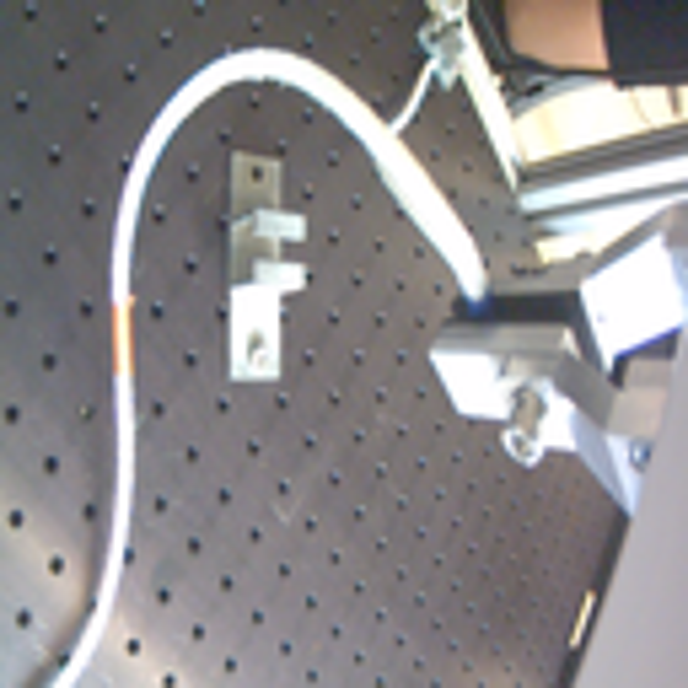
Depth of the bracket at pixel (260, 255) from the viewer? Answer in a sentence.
The bracket at pixel (260, 255) sits about 0.291 meters away.
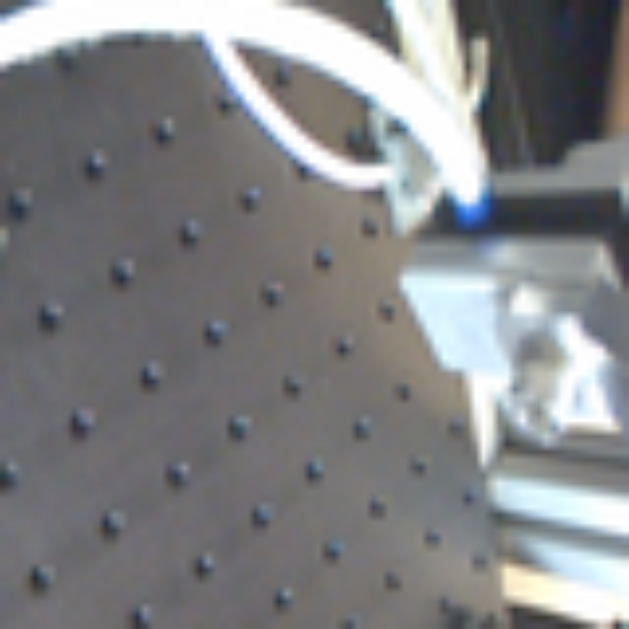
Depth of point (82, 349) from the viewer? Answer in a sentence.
Point (82, 349) sits about 0.225 meters away.
